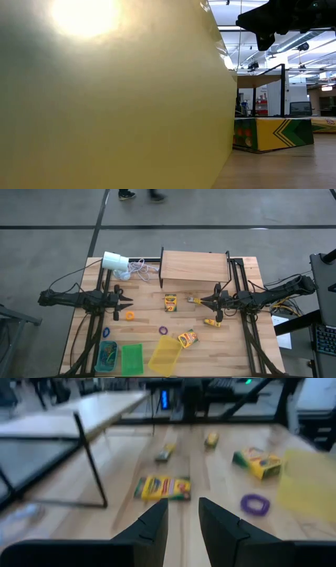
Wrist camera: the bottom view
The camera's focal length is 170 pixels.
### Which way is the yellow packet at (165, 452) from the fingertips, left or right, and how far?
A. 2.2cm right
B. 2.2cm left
B

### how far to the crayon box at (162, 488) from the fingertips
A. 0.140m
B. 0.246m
B

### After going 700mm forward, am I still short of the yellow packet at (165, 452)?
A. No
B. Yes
A

